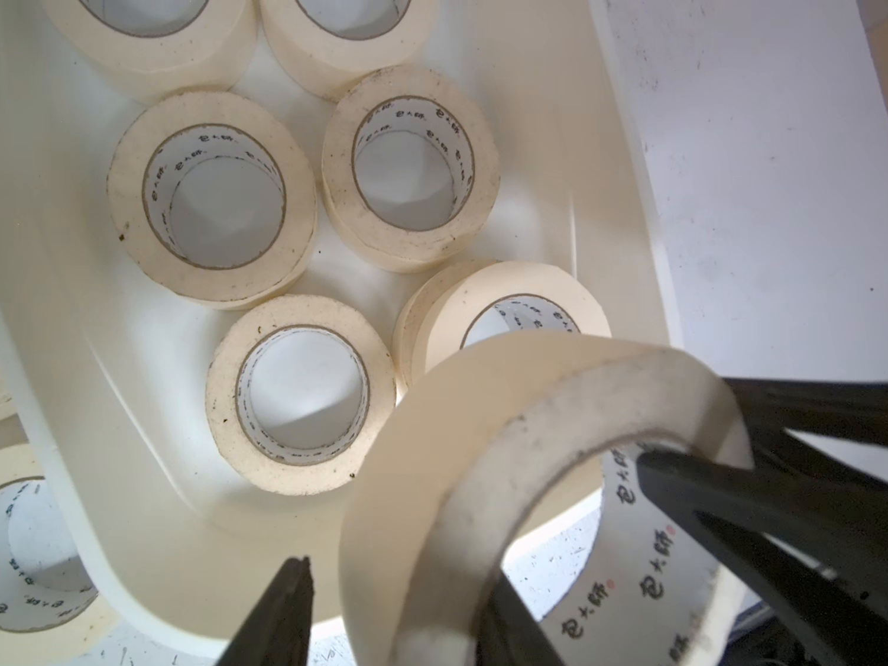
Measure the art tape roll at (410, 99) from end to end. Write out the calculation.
Actual span: about 12.0 cm
Endpoints: (343, 239), (471, 100)
Span in pixels = sqrt((471 - 343)^2 + (239 - 100)^2) = 189 px
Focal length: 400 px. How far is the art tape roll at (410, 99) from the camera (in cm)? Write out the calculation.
Depth = focal length * actual span / span in pixels = 400 * 12.0 / 189 = 25.4 cm
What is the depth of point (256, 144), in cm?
23.7
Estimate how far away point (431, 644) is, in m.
0.073
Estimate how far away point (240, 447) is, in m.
0.232
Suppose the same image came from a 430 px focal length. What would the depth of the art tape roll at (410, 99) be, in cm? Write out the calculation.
Depth = focal length * actual span / span in pixels = 430 * 12.0 / 189 = 27.3 cm
